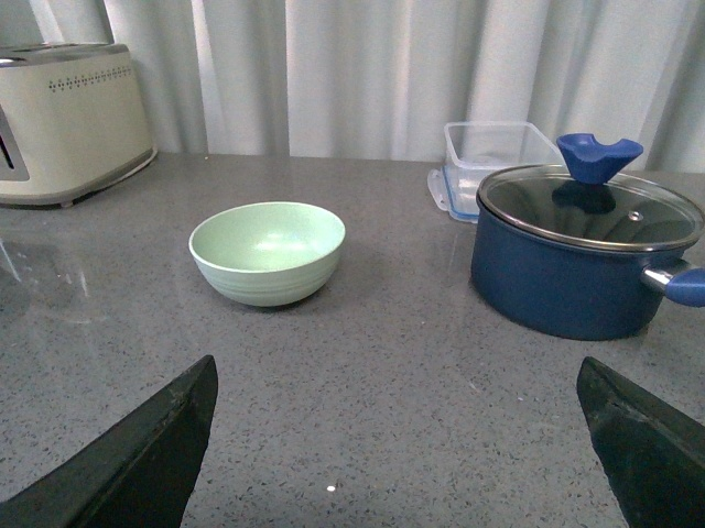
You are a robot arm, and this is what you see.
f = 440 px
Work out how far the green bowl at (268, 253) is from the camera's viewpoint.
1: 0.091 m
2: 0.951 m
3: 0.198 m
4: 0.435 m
4

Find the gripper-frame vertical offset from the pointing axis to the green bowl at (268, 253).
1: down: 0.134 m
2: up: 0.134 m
1

